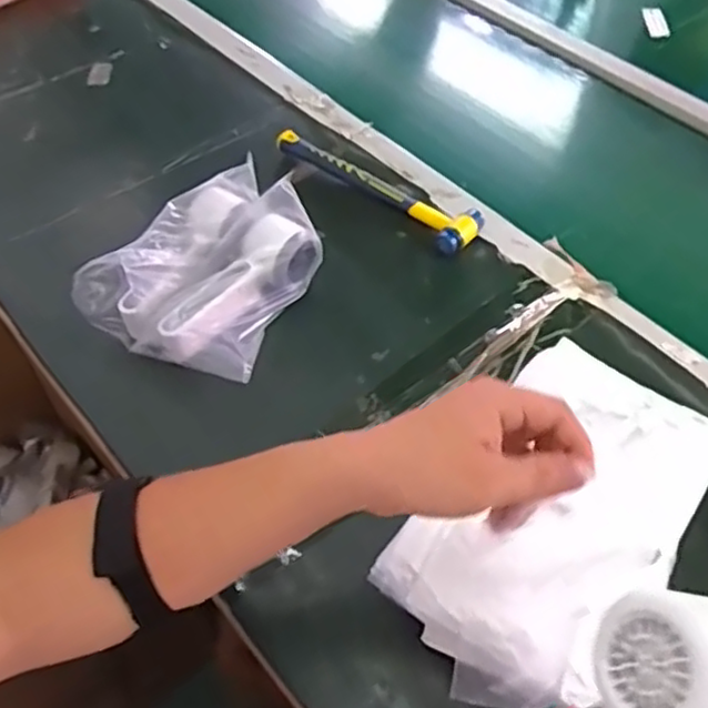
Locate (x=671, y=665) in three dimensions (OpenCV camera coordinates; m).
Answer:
(0.121, 0.118, 0.279)

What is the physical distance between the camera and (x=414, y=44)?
2306 millimetres

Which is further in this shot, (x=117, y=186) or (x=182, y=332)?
(x=117, y=186)

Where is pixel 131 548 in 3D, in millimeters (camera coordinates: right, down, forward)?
(-118, 103, 389)

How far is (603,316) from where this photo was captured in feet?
2.125

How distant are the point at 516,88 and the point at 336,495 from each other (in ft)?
7.530

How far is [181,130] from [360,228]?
25.8 cm

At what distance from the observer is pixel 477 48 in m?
2.336

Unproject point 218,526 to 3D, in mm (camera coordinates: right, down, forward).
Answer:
(-73, 93, 396)

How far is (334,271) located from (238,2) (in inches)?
56.48

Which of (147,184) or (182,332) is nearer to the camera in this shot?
(182,332)

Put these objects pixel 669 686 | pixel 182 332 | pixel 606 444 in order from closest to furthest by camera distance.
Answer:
pixel 669 686 → pixel 606 444 → pixel 182 332

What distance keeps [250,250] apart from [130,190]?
0.219 m

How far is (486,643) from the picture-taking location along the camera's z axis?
0.454 m

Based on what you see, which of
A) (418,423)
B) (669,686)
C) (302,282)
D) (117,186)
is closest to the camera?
(669,686)

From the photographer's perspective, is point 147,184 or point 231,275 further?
point 147,184

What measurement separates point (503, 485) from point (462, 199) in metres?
0.455

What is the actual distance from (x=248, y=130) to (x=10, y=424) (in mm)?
573

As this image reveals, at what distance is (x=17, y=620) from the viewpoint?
371 mm

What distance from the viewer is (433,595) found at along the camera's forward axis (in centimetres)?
46.9

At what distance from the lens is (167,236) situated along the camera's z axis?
63.2 centimetres

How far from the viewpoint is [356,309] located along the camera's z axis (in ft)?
2.219

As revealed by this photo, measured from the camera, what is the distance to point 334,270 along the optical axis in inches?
27.84
